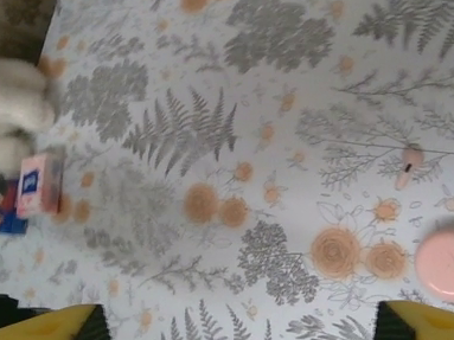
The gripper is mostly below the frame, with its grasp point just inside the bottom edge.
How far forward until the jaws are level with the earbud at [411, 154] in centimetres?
24.8 centimeters.
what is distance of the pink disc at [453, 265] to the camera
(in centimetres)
31.2 centimeters.
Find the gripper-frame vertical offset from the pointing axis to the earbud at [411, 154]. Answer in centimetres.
Down 8.3 centimeters.
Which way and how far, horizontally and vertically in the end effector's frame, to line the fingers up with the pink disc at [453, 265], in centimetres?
Right 14.7 centimeters; down 13.3 centimeters.
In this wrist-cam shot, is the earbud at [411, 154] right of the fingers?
Yes.
